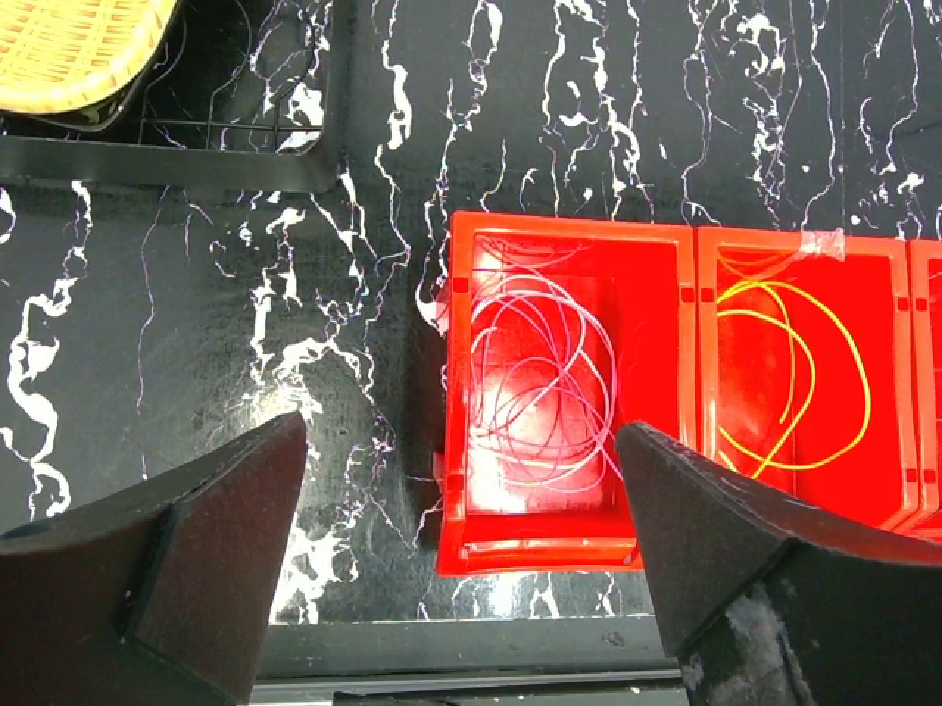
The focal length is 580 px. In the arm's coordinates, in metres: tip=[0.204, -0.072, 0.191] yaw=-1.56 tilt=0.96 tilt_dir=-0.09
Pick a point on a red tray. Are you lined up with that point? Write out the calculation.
Red tray: at (626, 271)
Where the gripper would land if lowered straight down: (421, 417)
Error right in the picture ≈ 0.112 m
Error up in the picture ≈ 0.084 m
Picture right, in the arm's axes = (cos(yaw), sin(yaw)) = (cos(-1.56), sin(-1.56)) = (0.011, -1.000)
Picture up, in the arm's axes = (-sin(yaw), cos(yaw)) = (1.000, 0.011)
Move = error right × picture right + error up × picture up = 0.112 × (0.011, -1.000) + 0.084 × (1.000, 0.011) = (0.085, -0.111) m
Goal = tip + move = (0.204, -0.072) + (0.085, -0.111) = (0.289, -0.183) m
Length of the move = √(0.085² + (-0.111)²) = 0.140 m
Lined up (within 0.02 m)? 0.140 ≥ 0.02, so no
